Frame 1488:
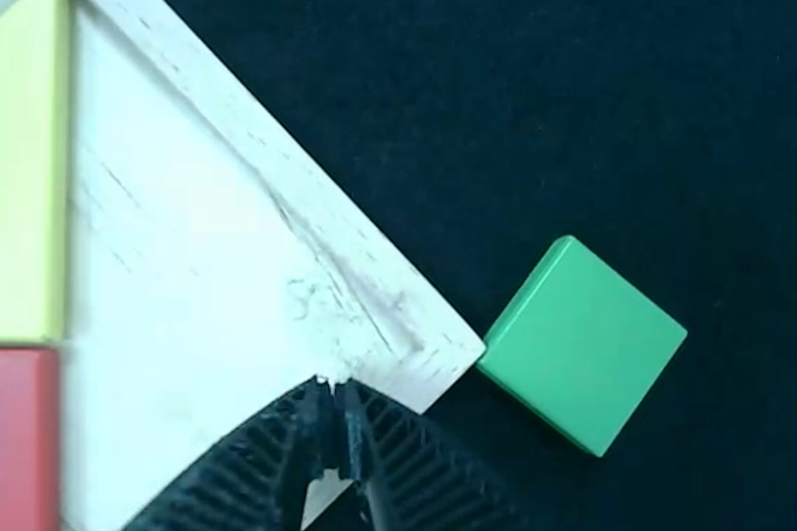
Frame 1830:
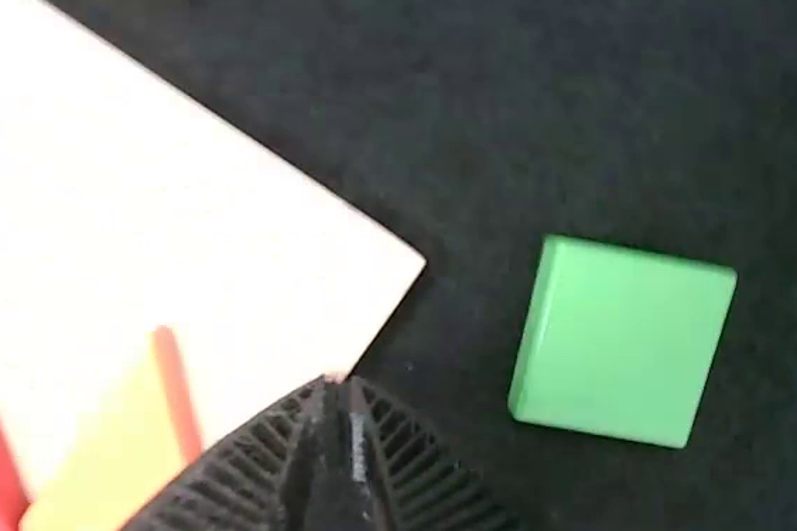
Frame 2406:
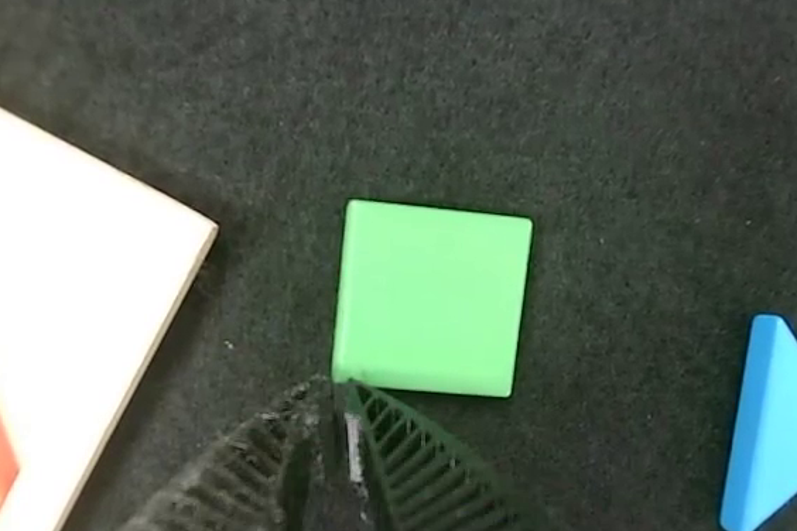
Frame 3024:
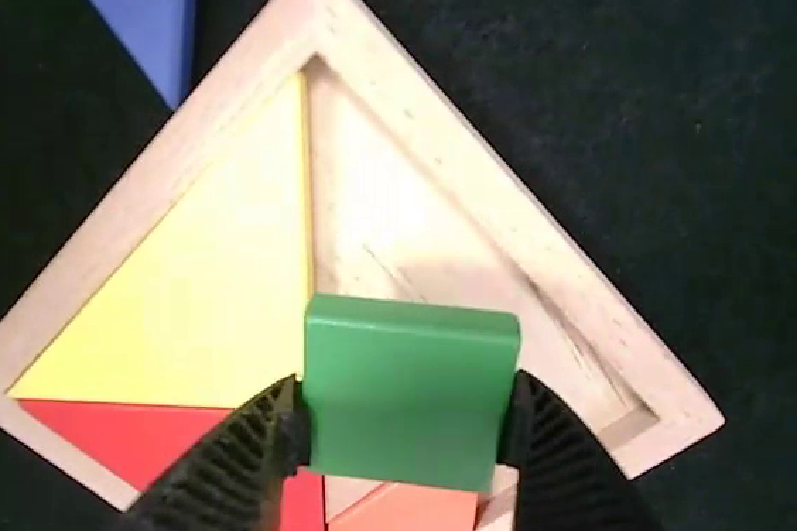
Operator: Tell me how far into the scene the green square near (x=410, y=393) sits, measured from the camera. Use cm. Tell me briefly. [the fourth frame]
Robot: In camera coordinates, the green square near (x=410, y=393) has a depth of 11.4 cm.
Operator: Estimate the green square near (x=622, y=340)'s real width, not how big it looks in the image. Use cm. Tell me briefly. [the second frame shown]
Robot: The real-world width of the green square near (x=622, y=340) is close to 3.7 cm.
